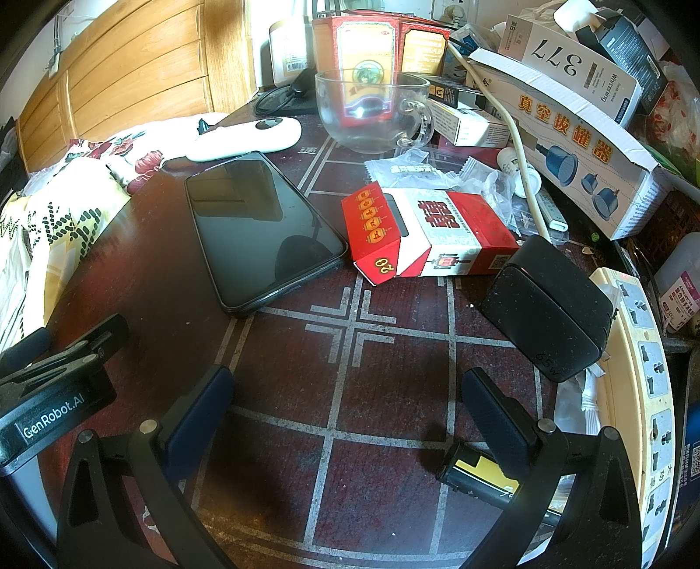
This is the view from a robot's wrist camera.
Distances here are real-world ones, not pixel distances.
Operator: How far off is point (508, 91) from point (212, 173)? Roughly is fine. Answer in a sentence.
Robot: A straight line from point (212, 173) to point (508, 91) would be 0.26 m long.
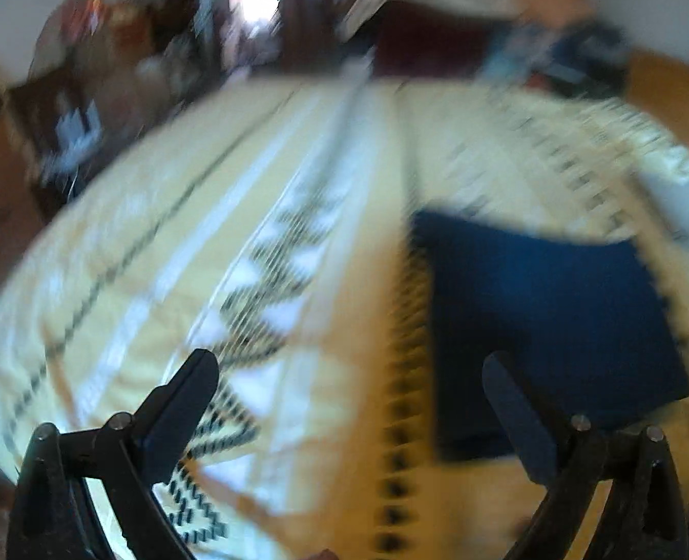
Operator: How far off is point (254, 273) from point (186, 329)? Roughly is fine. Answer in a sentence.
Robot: A straight line from point (186, 329) to point (254, 273) would be 0.09 m long.
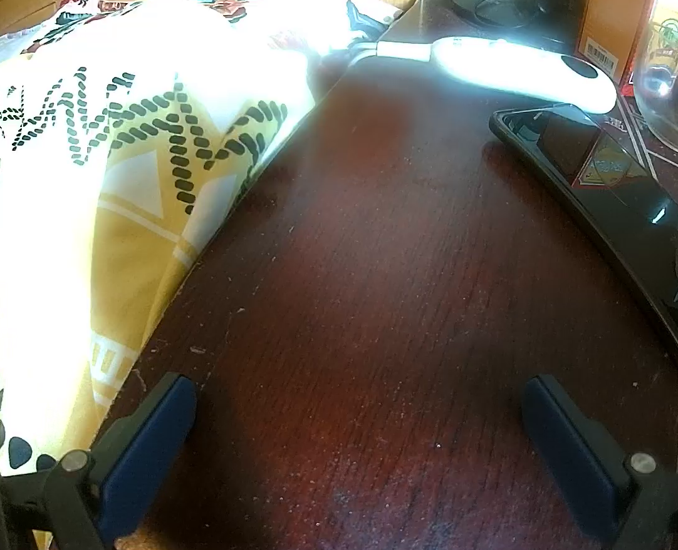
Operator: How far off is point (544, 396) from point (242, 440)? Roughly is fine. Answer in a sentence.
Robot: A straight line from point (242, 440) to point (544, 396) would be 0.08 m long.
